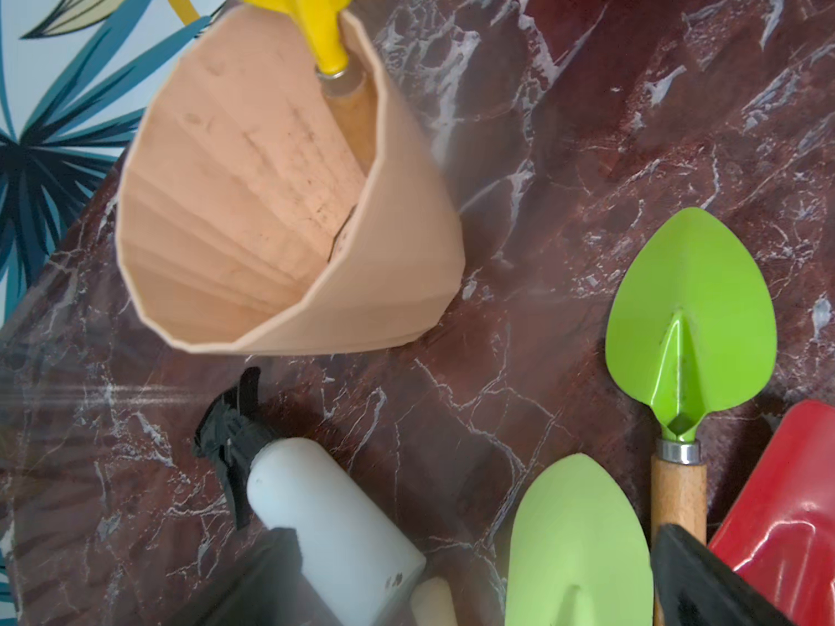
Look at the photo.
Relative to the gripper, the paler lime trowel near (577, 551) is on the right.
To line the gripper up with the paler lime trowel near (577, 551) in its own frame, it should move 0.054 m right and 0.095 m down.
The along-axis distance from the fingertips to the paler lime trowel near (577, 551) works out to 0.061 m.
